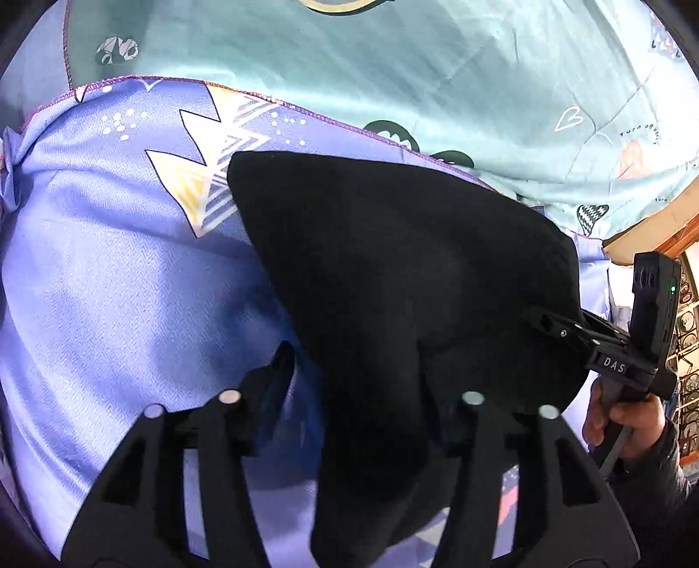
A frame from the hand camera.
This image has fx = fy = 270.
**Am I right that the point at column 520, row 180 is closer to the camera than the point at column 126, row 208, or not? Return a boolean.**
false

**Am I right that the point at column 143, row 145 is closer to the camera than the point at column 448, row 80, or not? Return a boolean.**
true

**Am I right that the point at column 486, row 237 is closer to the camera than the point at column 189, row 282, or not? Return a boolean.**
false

